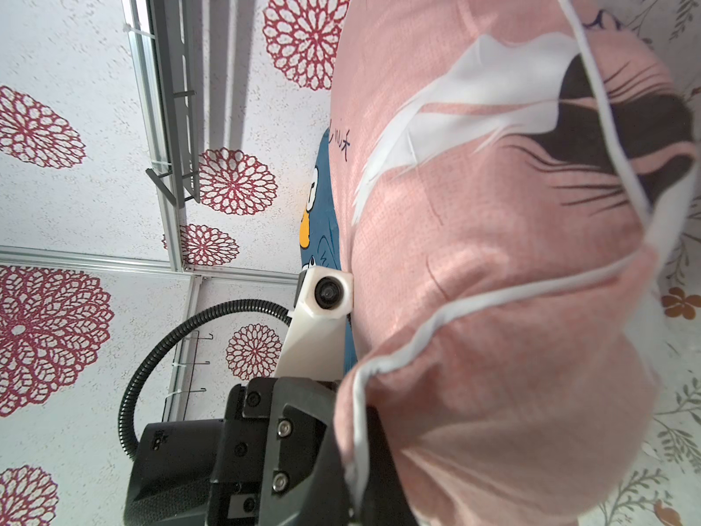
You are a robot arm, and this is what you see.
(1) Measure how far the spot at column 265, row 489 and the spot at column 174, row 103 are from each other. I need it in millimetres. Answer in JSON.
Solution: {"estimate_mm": 461}
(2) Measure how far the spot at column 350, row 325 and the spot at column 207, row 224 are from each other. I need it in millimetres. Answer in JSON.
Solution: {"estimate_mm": 752}
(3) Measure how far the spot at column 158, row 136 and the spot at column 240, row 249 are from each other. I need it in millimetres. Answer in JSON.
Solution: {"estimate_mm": 415}
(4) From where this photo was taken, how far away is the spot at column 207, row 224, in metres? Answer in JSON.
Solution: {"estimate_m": 0.821}
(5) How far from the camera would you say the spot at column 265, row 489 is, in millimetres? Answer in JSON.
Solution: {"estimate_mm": 143}
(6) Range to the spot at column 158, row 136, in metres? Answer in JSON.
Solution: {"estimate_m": 0.563}
